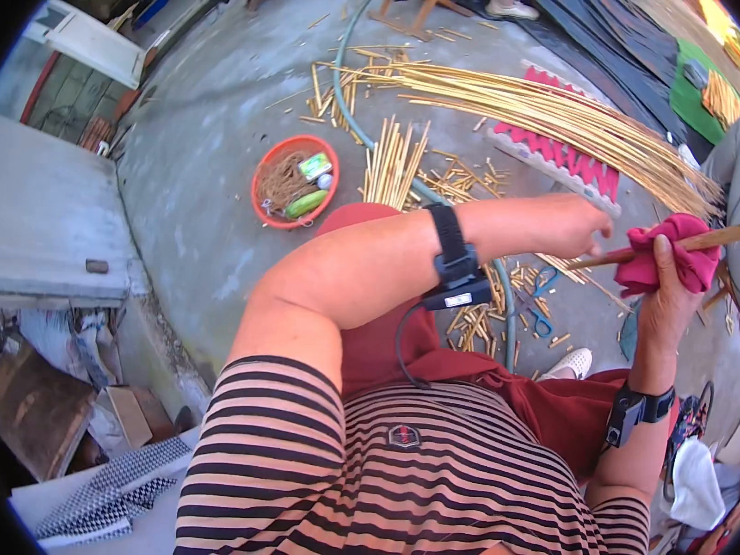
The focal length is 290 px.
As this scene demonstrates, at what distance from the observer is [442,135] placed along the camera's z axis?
0.72m

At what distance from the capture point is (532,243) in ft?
0.68

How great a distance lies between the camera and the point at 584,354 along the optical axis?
1.903 feet

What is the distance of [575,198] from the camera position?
0.718ft

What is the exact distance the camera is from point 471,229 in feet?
0.69

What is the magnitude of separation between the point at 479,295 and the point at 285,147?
706 millimetres

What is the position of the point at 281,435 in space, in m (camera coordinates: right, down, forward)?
(-0.052, 0.091, 0.142)

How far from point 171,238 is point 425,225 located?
119.9 cm

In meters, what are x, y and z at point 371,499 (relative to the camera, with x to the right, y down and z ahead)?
(-0.001, 0.137, 0.137)

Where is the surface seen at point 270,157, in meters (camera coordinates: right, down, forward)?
(-0.293, -0.349, 0.746)

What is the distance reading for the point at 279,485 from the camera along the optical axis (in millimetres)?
119

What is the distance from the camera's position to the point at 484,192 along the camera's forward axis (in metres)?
0.67

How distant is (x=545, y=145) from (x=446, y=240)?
0.36m

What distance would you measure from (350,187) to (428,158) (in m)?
0.23

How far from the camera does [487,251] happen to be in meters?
0.22

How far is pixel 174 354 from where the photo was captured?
867 mm

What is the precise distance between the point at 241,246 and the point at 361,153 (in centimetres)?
48.8
